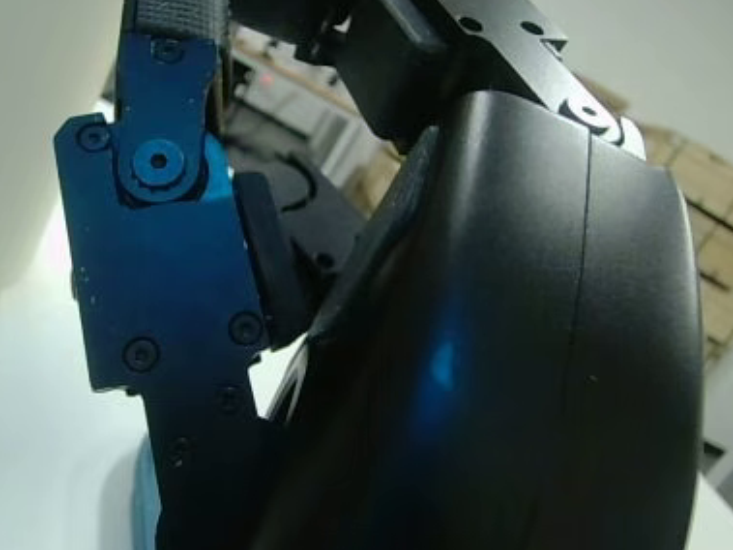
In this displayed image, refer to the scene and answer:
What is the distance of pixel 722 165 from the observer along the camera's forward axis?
2.965m

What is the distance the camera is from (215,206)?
0.244 ft

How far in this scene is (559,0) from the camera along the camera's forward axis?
10.274 feet

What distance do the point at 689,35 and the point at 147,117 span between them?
3.768 meters

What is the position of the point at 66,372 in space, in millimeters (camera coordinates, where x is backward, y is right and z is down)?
(-230, -123, 41)

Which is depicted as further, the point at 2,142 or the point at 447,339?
the point at 2,142

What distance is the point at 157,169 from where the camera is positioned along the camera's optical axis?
7.3 cm

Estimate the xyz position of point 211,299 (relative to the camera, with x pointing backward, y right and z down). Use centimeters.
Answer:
(-7.4, -2.0, 0.3)

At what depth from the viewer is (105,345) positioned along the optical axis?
0.072m

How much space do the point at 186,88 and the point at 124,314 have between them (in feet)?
0.101

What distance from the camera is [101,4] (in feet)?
0.637

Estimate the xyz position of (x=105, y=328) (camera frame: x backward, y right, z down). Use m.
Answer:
(-0.072, -0.033, 0.007)

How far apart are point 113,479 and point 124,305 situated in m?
0.158

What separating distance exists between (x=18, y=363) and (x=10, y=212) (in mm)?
60

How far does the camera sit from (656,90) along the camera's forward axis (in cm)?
326.9

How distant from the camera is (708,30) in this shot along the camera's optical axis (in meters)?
3.193

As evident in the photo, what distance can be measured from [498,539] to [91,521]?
17.2 cm

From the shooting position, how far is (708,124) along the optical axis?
3324mm

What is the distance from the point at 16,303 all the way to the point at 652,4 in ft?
11.883
